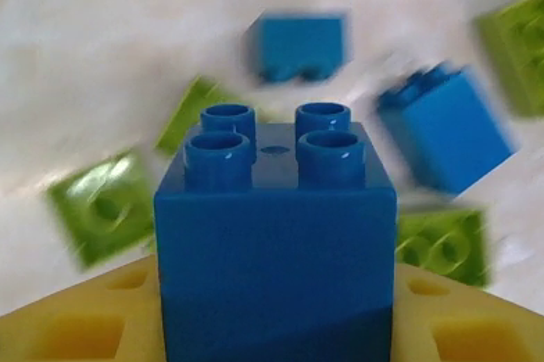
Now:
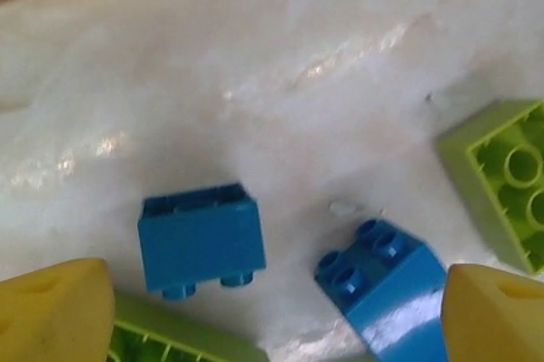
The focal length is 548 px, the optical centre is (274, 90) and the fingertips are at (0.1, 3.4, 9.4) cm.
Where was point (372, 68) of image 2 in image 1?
out of view
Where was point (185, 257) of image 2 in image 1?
[293, 42]
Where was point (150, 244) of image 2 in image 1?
[267, 30]
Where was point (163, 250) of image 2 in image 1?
[277, 35]
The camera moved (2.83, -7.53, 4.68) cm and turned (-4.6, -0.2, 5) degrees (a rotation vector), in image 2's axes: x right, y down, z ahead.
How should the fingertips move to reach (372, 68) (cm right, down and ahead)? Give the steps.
In image 1: out of view, so can't triangulate
Depth by eye ≈ 18.7 cm
Right of the camera = (x - centre x) × depth / focal length = (372 - 274) × 18.7 / 548 = 3.3 cm
Down from the camera = (y - centre y) × depth / focal length = (68 - 90) × 18.7 / 548 = -0.8 cm
Offset = (right, down, depth) - fingertips = (3.3, -0.8, 18.7) - (0.1, 3.4, 9.4) = (3.2, -4.2, 9.3) cm
Between the fingers? no
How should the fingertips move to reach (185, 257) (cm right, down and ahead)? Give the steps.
In image 1: (293, 42)
Lens distortion: small
Without the rotation = (293, 42) rotated by (4.6, 0.2, -5) degrees = (289, -4)
Parallax in y = -4 - 257 = -261 px
Pixels from centre = -4 - 90 = -94 px
Depth = (focal length × move down - pixels from centre × move ahead) / parallax = (548 × (-7.53) - (-94) × 4.68) / (-261) = (-4126.44 - (-439.92)) / (-261) = -3686.52 / (-261) = 14.1 cm
Right of the camera = (x - centre x) × depth / focal length = (185 - 274) × 14.1 / 548 = -2.3 cm
Down from the camera = (y - centre y) × depth / focal length = (257 - 90) × 14.1 / 548 = 4.3 cm
Offset = (right, down, depth) - fingertips = (-2.3, 4.3, 14.1) - (0.1, 3.4, 9.4) = (-2.4, 0.9, 4.7) cm
Between the fingers? no
